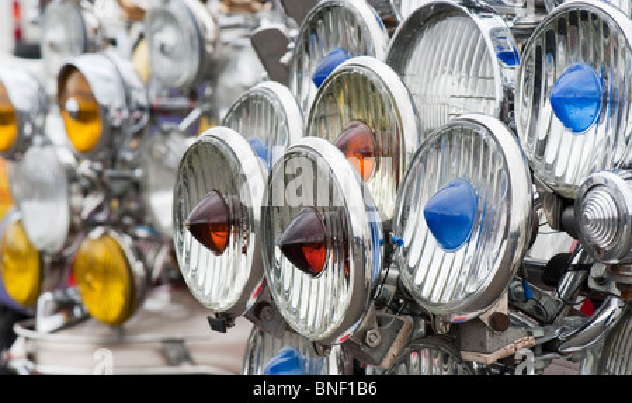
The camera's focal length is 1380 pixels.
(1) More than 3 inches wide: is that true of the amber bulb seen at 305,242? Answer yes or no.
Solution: No
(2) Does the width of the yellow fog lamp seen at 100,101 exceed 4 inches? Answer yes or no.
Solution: Yes
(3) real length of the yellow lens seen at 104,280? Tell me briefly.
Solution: Looks like 4.9 inches.
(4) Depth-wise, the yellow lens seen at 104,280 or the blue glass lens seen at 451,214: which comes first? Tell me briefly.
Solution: The blue glass lens, I think.
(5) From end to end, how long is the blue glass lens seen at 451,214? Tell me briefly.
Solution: 2.3 inches.
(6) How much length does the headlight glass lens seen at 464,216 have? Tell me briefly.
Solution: Roughly 6.5 inches at its longest.
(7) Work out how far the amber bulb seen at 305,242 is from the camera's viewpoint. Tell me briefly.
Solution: Depth: 45.4 inches.
